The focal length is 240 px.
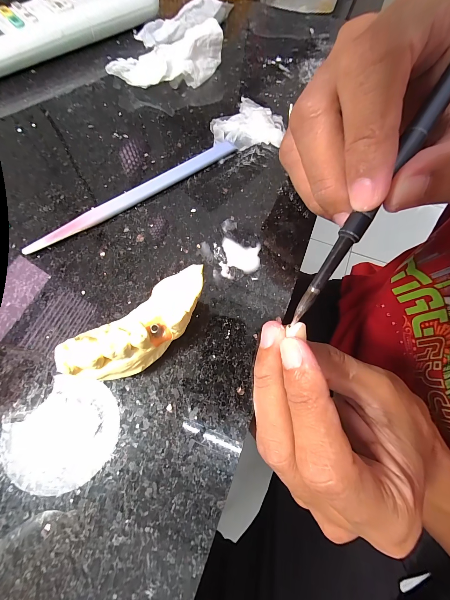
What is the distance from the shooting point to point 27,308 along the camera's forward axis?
0.388ft

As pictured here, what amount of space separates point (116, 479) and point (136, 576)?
0.099ft

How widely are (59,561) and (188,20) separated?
0.377 meters

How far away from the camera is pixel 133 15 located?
20.5 cm

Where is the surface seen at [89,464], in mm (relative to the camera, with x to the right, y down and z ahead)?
(-53, 65, 94)

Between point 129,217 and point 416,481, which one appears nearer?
point 416,481

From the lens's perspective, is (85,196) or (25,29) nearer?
(85,196)

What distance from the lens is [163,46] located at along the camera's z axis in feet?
0.636

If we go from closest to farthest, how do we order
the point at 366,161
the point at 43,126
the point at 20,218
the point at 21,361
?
1. the point at 366,161
2. the point at 21,361
3. the point at 20,218
4. the point at 43,126

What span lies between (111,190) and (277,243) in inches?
4.20

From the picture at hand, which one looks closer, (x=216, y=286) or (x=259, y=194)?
(x=216, y=286)

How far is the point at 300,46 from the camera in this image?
210mm

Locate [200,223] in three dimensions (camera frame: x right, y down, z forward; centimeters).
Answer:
(-1.4, -4.5, 14.0)

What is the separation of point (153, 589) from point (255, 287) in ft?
0.396

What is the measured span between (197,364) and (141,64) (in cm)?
23.5

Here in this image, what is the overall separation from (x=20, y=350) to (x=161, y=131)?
0.161 m

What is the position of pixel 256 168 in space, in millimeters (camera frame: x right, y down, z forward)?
(21, -86, 156)

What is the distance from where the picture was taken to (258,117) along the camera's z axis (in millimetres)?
170

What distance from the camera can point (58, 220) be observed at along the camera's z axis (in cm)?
13.8

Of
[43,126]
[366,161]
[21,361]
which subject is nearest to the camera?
[366,161]

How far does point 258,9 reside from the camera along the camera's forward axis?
0.768 feet

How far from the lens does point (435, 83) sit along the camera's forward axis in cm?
9.3

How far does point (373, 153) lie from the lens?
0.264ft
